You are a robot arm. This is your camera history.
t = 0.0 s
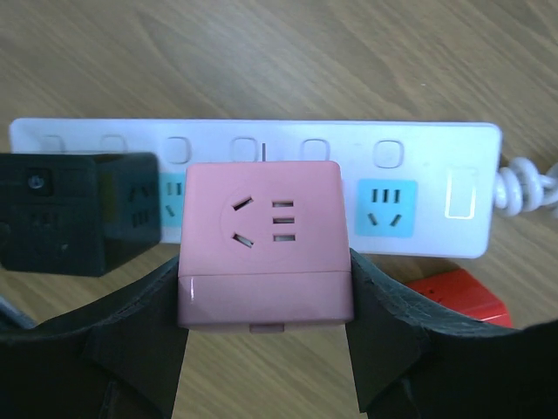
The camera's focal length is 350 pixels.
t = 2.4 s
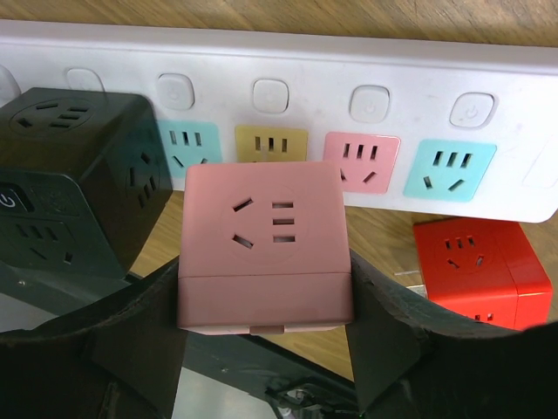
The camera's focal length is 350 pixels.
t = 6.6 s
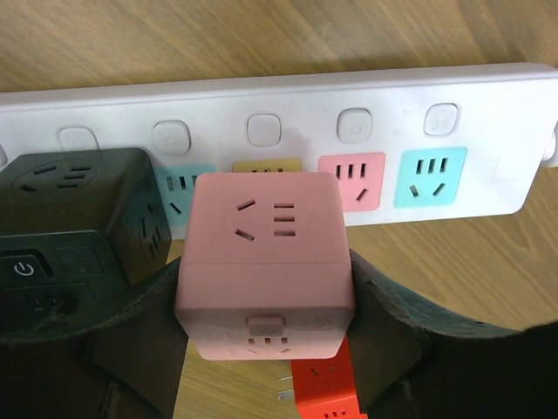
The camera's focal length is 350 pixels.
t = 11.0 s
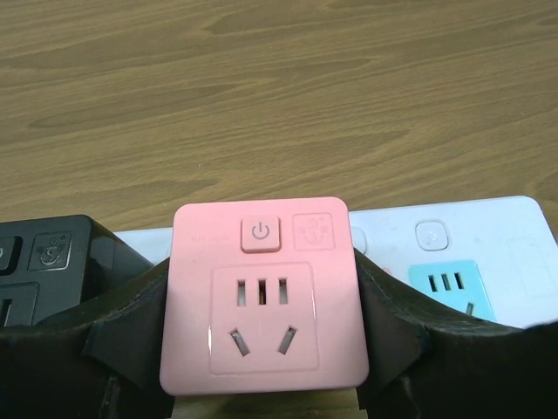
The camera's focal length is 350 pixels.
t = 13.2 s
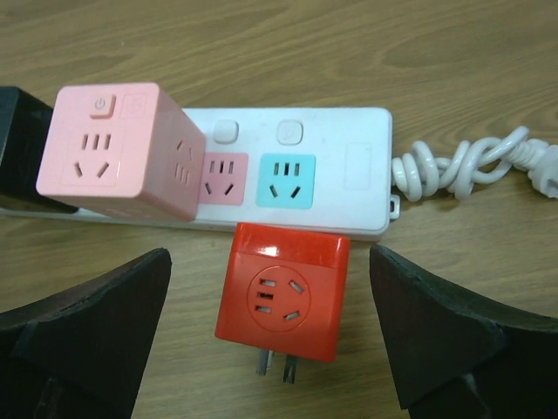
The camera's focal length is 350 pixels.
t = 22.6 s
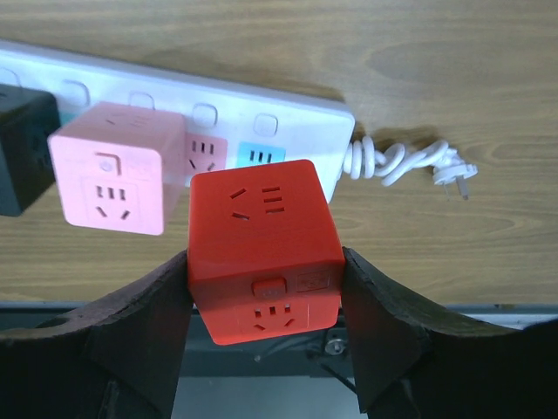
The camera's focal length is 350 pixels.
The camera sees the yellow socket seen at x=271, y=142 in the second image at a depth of seventeen centimetres.
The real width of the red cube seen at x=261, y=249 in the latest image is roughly six centimetres.
